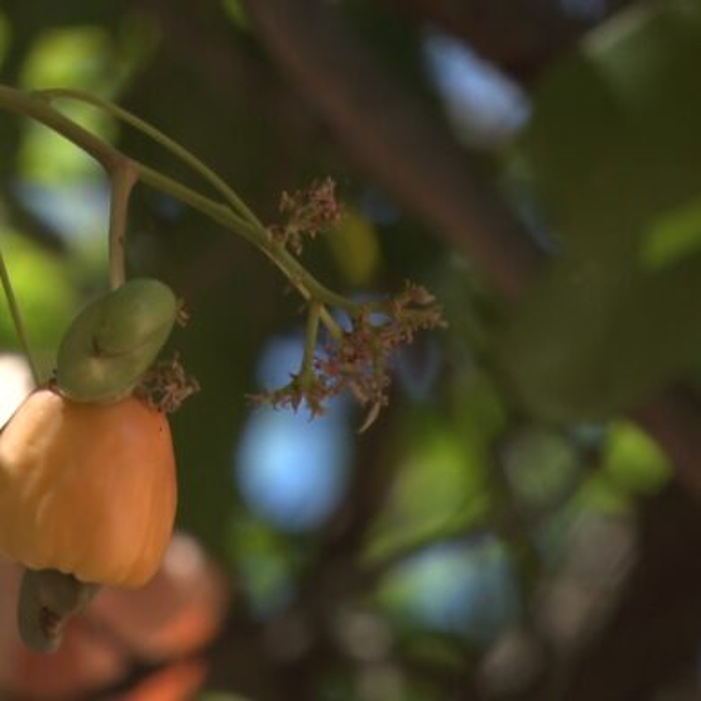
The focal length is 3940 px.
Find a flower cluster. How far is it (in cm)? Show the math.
Position in the image: (360, 356)
Opposite edges: (275, 407), (434, 299)
Size in pixels = √((434 - 275)² + (407 - 299)²) = 192 px
Physical size ≈ 4.9 cm
Distance from the camera = focal length × physical size / size in pixels = 3940 × 4.9 / 192 = 100.6 cm
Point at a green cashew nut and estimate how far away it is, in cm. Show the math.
Position in the image: (115, 340)
Opposite edges: (65, 394), (166, 286)
Size in pixels = √((166 - 65)² + (394 - 286)²) = 148 px
Physical size ≈ 3.6 cm
Distance from the camera = focal length × physical size / size in pixels = 3940 × 3.6 / 148 = 95.8 cm
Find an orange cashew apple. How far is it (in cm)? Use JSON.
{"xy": [79, 489], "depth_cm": 96.2}
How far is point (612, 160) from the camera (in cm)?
122.7
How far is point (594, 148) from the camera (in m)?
1.234
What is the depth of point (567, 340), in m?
1.261
